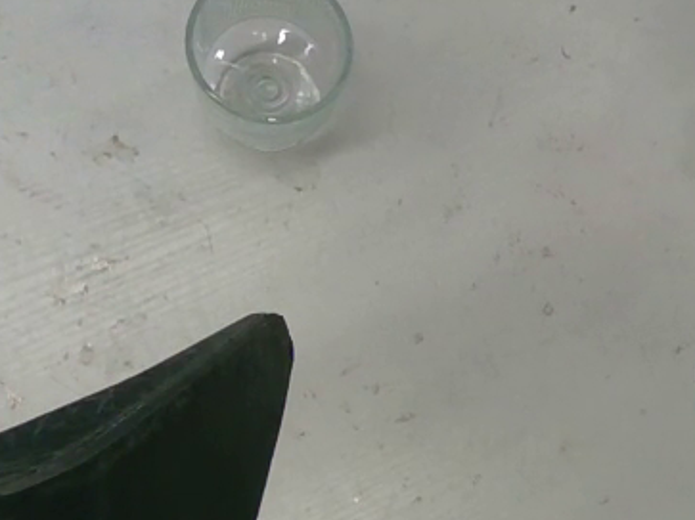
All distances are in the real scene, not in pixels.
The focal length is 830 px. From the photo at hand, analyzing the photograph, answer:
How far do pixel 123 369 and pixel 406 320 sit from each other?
14.8 cm

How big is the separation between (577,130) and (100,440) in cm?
43.4

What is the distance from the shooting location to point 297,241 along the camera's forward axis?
1.532 ft

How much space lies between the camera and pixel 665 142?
490 mm

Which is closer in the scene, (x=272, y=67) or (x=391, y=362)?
(x=272, y=67)

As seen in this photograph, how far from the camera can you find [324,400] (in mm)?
465

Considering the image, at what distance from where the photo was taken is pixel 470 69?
48.0 centimetres

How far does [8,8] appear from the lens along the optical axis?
45.8 centimetres

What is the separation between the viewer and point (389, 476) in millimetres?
466

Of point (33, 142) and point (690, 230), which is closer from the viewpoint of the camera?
point (33, 142)

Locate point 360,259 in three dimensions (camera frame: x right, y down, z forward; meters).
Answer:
(0.009, -0.001, 0.470)

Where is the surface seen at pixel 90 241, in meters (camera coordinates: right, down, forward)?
(-0.127, -0.010, 0.457)

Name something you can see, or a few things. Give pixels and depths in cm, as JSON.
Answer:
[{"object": "tumbler", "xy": [269, 58], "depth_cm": 42.0}]

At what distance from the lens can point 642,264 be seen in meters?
0.49

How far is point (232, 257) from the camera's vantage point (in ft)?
1.52

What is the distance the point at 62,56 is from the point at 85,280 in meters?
0.12

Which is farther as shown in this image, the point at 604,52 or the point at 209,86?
the point at 604,52

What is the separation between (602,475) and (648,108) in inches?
8.94
